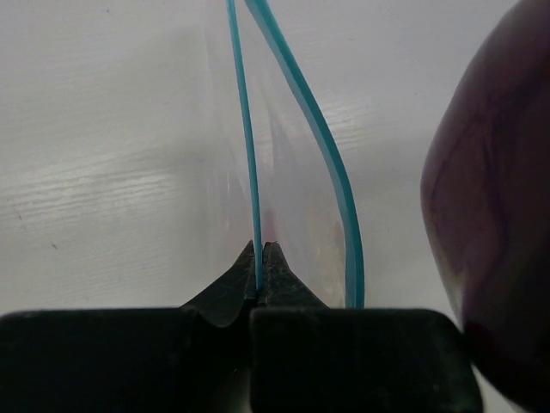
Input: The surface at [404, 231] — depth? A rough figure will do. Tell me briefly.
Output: The camera is 12 inches from the surface at [404, 231].
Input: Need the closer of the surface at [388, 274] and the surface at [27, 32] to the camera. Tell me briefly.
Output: The closer one is the surface at [27, 32].
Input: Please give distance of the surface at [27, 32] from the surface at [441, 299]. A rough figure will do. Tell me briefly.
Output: Around 16 inches, point to point.
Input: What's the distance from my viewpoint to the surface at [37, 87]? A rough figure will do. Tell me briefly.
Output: Looks like 9 inches.
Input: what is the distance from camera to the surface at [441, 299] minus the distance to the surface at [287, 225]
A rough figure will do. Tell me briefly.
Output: That's about 2 inches.
